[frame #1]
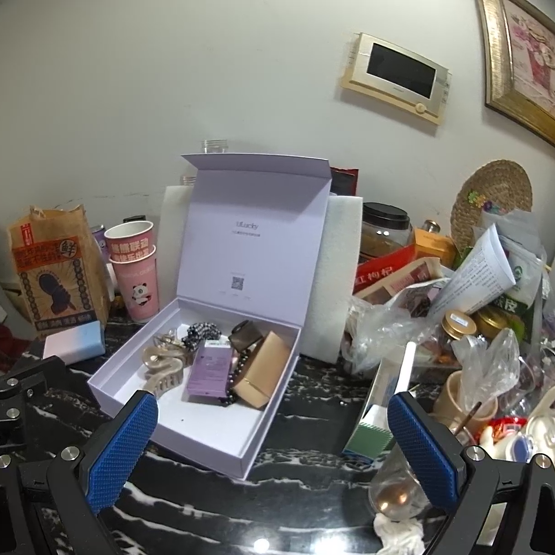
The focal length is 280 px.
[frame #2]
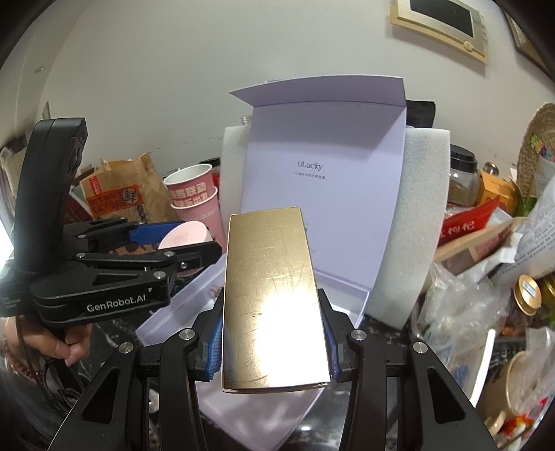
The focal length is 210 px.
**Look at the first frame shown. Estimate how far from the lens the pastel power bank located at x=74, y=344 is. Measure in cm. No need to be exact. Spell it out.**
Thirty-eight centimetres.

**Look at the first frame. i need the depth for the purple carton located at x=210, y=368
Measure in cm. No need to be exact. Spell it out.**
Thirty-six centimetres.

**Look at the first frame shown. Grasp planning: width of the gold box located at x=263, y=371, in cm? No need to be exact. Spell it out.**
Five centimetres.

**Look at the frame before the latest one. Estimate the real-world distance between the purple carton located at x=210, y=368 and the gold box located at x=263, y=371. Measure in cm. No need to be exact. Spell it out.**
Seven centimetres.

